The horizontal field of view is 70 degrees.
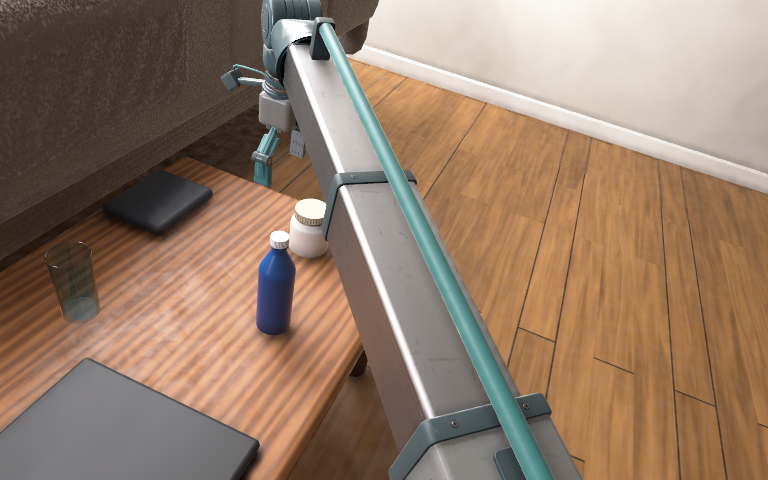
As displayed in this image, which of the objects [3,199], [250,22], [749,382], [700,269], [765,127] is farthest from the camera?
[765,127]

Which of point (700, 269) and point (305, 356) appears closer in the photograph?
point (305, 356)

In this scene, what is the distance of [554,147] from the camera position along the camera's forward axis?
3.00 metres

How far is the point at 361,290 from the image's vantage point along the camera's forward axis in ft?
1.48

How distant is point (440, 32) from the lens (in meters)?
3.29

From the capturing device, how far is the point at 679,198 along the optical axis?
2.80m

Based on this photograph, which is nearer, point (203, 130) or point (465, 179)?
point (203, 130)

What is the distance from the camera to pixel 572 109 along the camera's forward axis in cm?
325.2

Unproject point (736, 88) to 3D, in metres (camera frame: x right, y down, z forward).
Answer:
(1.872, -0.805, 2.889)

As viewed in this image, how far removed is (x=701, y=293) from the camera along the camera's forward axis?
2.18 m

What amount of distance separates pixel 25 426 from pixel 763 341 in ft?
7.49

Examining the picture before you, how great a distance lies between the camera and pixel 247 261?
119.0cm

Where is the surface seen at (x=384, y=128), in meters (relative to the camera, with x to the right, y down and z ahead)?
(0.003, -0.576, 2.812)

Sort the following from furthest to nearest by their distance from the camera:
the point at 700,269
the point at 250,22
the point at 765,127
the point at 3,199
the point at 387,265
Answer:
the point at 765,127 → the point at 700,269 → the point at 250,22 → the point at 3,199 → the point at 387,265

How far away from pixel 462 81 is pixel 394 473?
125.13 inches

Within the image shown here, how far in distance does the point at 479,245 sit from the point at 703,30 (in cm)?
180.0

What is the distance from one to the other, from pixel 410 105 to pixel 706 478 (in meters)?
2.26

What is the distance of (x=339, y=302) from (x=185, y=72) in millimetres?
714

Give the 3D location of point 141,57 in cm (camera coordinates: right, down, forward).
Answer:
(-53.2, -40.0, 119.2)

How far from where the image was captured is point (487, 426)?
1.144 ft

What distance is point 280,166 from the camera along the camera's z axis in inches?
92.52

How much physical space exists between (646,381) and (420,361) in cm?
163.5
